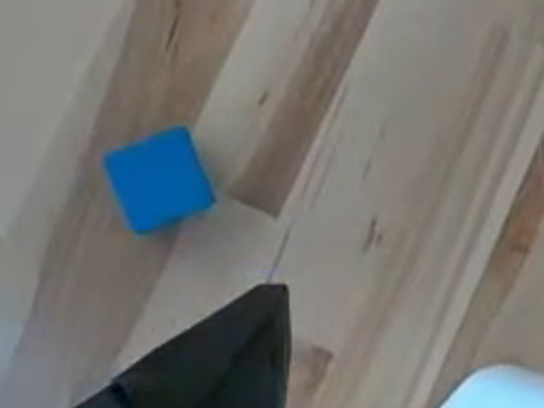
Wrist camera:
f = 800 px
Operator: Check: the lone blue cube at pixel <159, 179> nearer than 0.2 meters to camera?
Robot: no
Operator: Please report the distance between the lens and the point at <243, 312>. Answer in metres.
Robot: 0.096
Operator: Does the point at <458, 315> lie beyond 0.2 meters of the camera?
Robot: yes
Operator: depth of the point at <401, 362>
Answer in metres.
Robot: 0.331
